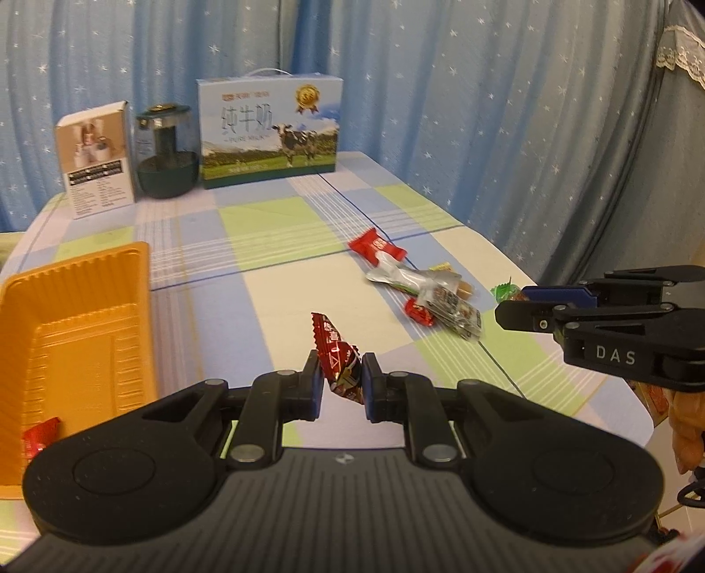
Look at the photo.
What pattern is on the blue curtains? Small white stars
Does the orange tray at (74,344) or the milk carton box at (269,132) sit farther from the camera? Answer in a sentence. Between the milk carton box at (269,132) and the orange tray at (74,344), the one that lies farther from the camera is the milk carton box.
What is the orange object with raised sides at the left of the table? It is a plastic tray or bin with a small red packet inside.
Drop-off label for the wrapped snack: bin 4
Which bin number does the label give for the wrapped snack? Bin 4
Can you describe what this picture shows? A black gripper holds a red wrapped item above a table with a checked cloth, with more small packets, an orange bin, boxes and a dark green container around it.
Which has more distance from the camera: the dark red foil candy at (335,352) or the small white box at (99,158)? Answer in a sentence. Depth comparison of the small white box at (99,158) and the dark red foil candy at (335,352): the farther is the small white box.
